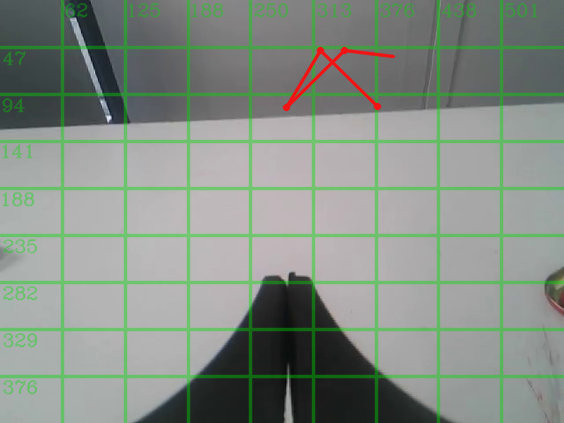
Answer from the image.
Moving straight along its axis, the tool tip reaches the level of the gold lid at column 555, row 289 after 241 mm.
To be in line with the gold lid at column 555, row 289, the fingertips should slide 248 mm to the right.
